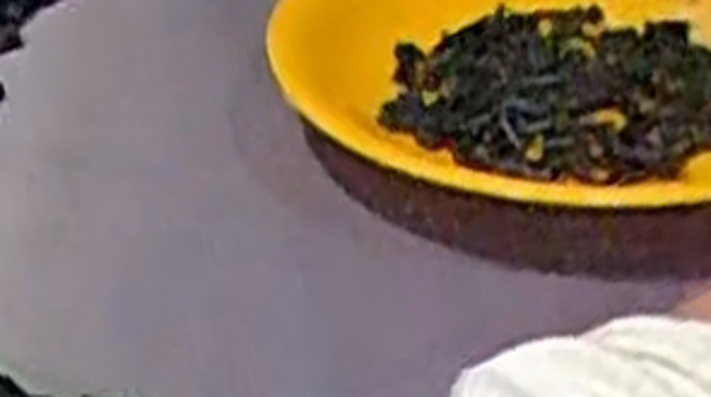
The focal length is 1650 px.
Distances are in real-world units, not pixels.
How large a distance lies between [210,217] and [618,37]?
0.219m

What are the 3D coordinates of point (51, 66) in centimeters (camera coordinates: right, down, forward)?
(-14.0, -6.1, 75.4)

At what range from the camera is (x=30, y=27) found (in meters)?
0.776

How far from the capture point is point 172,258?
61.0 centimetres

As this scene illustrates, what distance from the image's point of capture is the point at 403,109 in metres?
0.690

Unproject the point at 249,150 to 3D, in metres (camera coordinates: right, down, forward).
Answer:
(-0.042, -0.019, 0.660)

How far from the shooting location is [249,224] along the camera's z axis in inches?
24.41

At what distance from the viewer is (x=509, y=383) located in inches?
12.42

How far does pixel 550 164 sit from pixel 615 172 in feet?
0.085

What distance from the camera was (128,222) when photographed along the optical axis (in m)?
0.638

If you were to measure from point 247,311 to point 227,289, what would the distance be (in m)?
0.012

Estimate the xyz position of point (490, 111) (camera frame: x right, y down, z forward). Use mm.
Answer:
(55, -36, 690)

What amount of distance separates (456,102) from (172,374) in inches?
7.59

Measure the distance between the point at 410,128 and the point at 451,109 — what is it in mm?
26

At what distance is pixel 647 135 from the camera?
2.216 ft

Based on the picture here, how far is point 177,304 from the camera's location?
595mm

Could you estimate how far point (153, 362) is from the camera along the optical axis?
0.579 m
